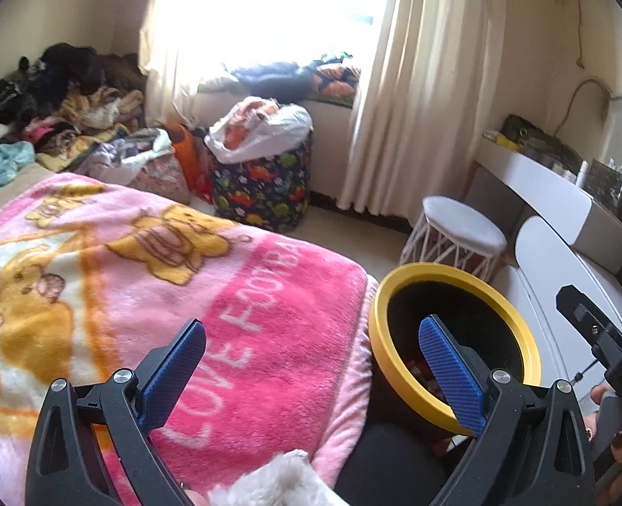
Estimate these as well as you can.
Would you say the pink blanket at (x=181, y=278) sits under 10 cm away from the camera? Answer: no
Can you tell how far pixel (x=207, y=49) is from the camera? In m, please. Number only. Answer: 1.309
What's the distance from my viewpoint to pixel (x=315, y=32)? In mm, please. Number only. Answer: 1241
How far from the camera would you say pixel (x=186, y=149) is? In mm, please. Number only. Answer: 1390
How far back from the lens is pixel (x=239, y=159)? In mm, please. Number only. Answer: 1055
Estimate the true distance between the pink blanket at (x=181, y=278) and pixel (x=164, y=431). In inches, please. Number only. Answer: 7.9
